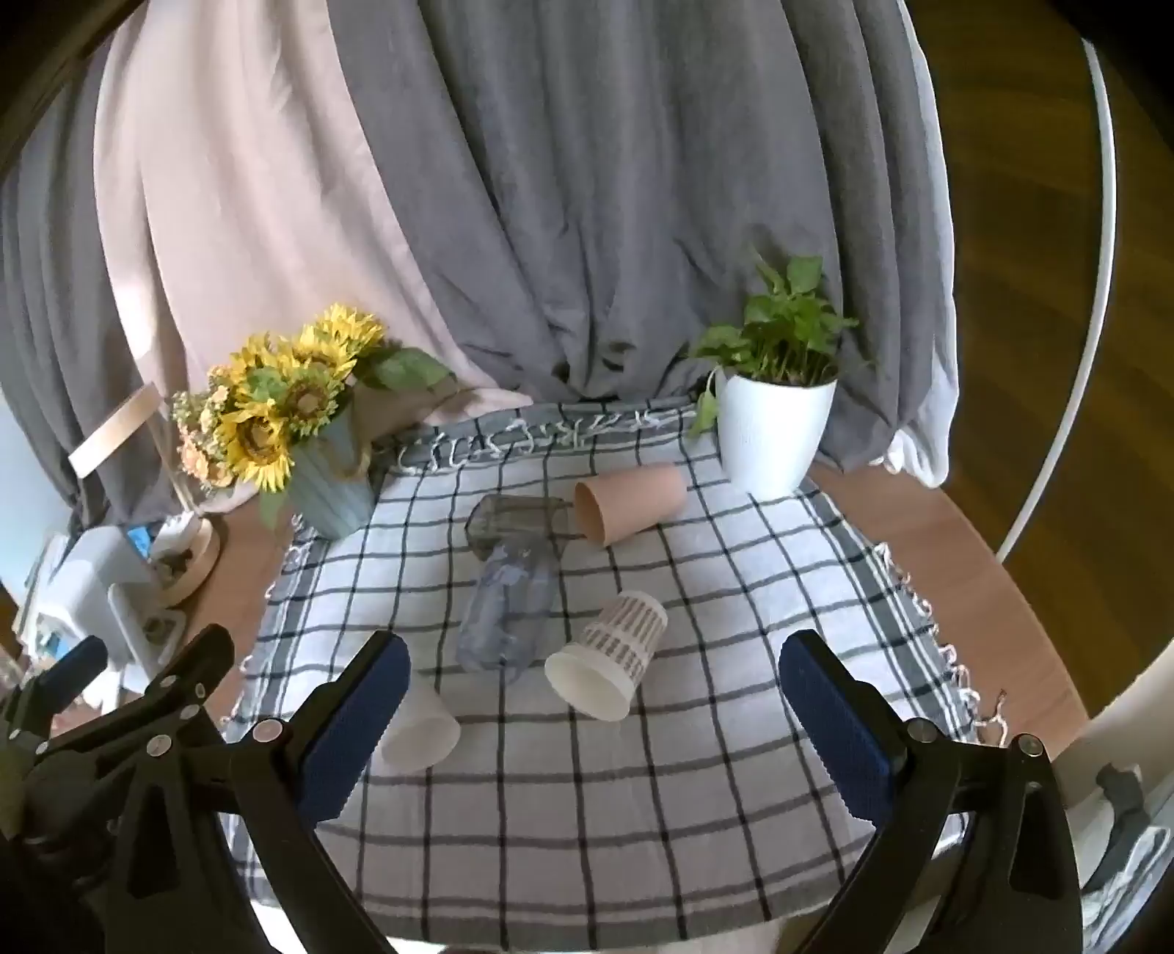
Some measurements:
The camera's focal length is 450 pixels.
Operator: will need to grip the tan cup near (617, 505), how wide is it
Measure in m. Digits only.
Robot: 0.064
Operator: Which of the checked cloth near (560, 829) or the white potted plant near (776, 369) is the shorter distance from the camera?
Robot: checked cloth
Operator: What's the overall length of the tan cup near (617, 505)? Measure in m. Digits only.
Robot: 0.124
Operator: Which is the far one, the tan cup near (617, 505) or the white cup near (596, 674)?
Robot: tan cup
